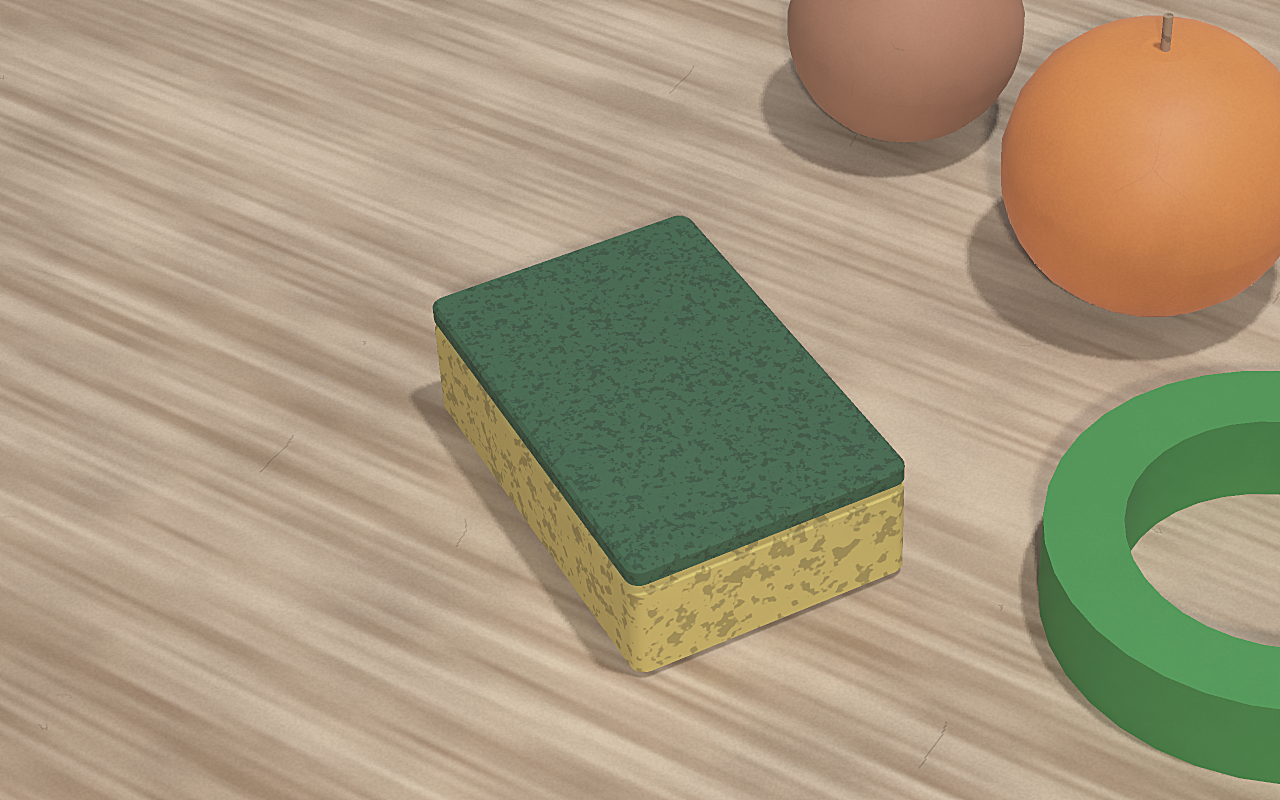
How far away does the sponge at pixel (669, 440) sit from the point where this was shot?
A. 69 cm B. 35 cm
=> A
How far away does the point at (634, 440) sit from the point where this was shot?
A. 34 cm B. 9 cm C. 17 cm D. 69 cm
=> D
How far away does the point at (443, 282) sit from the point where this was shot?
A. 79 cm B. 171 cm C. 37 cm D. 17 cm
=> A
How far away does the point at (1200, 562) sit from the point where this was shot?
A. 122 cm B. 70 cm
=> B
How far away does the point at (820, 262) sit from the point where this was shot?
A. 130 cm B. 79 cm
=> B
